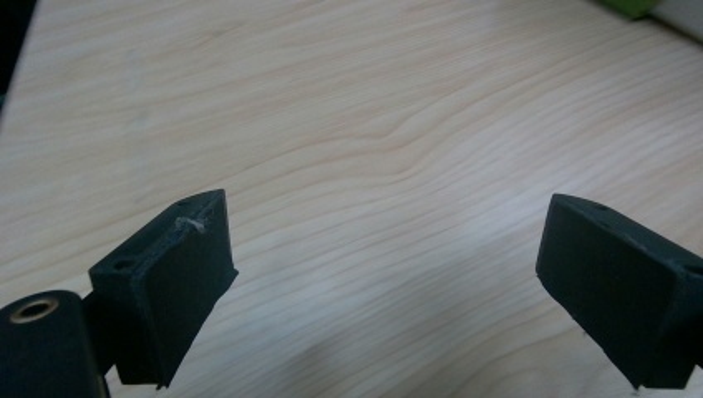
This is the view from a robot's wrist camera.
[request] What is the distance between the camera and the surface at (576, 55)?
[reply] 0.200 m.
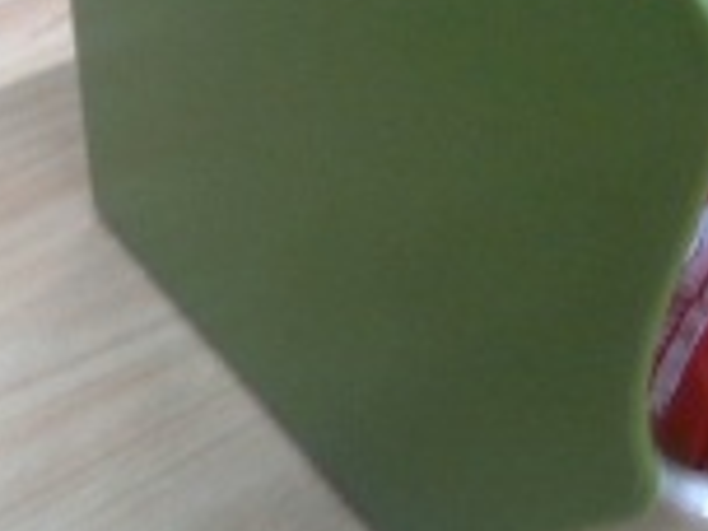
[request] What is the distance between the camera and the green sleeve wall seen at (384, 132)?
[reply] 0.137 m.
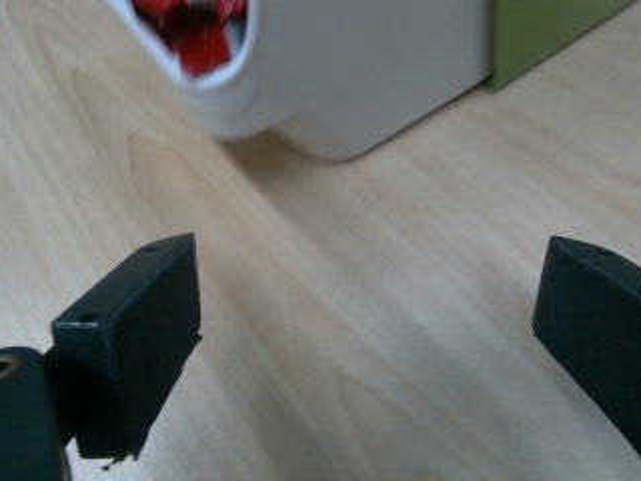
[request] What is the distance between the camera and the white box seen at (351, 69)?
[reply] 0.129 m.
